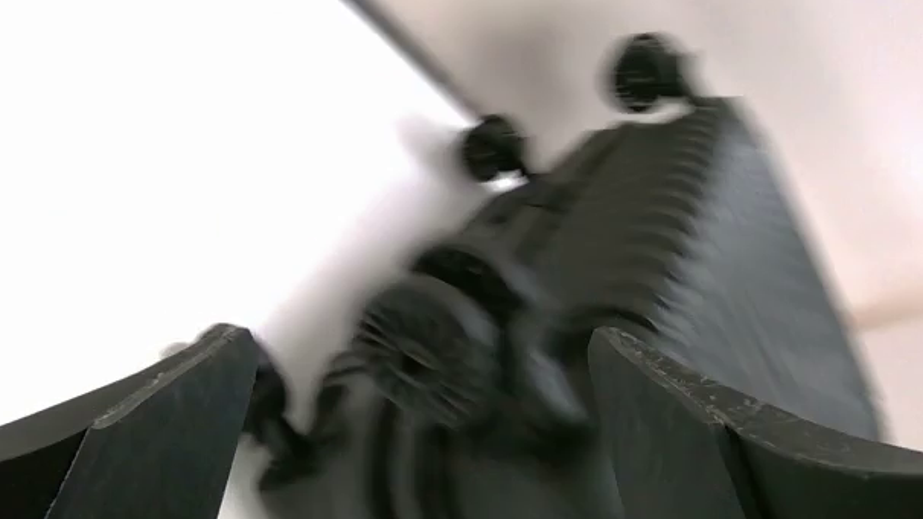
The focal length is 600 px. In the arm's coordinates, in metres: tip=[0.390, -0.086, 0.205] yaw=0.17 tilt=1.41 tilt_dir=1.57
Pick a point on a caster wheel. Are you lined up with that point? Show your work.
Caster wheel: pixel (494, 143)
Going straight down, the gripper lands at: (123, 433)
Offset right in the image ≈ 0.237 m
Offset up in the image ≈ 0.269 m
Image right, in the arm's axes = (cos(yaw), sin(yaw)) = (cos(0.17), sin(0.17)) = (0.986, 0.169)
Image up, in the arm's axes = (-sin(yaw), cos(yaw)) = (-0.169, 0.986)
Move = offset right * image right + offset up * image up = 0.237 * (0.986, 0.169) + 0.269 * (-0.169, 0.986) = (0.188, 0.305) m
Target = tip + move = (0.390, -0.086) + (0.188, 0.305) = (0.578, 0.219) m
Distance to move = sqrt(0.188^2 + 0.305^2) = 0.358 m
Lined up (within 0.02 m)? 0.358 >= 0.02, so no
